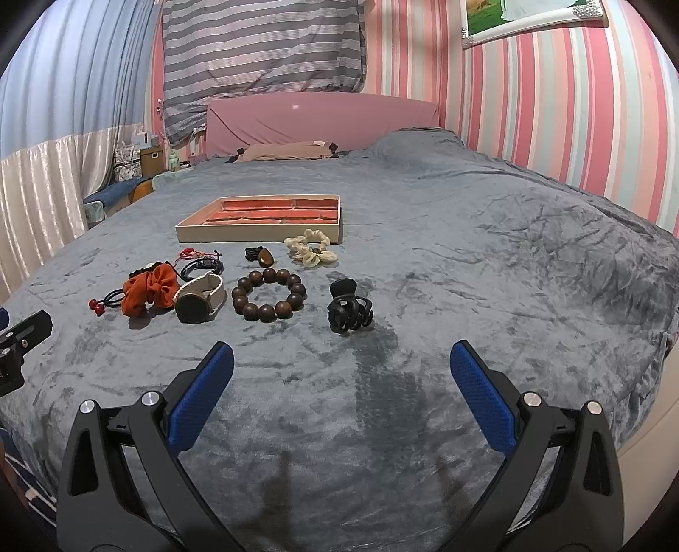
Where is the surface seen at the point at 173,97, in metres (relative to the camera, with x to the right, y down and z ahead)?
(-1.451, -1.506, 1.573)

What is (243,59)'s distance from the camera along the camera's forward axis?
1508 millimetres

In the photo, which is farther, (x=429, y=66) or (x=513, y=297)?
(x=429, y=66)

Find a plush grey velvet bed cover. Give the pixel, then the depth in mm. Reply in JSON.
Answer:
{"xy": [467, 264], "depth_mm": 412}

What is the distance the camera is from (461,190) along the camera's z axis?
2.343 feet

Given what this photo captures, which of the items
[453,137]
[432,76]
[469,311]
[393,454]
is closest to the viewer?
[393,454]

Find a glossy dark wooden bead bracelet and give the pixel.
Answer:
(268, 299)

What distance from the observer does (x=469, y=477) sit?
0.426 ft

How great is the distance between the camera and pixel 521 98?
965mm

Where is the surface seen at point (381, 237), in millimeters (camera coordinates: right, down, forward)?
(79, -63, 497)

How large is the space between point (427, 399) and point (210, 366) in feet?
0.606

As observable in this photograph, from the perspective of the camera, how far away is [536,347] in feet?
0.779

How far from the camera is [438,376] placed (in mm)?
221

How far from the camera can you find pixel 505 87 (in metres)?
1.057

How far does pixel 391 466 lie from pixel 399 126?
2.250 m

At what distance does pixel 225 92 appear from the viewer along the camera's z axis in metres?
1.682

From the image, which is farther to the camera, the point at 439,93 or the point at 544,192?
the point at 439,93

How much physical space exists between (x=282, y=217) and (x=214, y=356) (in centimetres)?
52.5

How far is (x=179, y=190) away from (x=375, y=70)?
189.6 centimetres
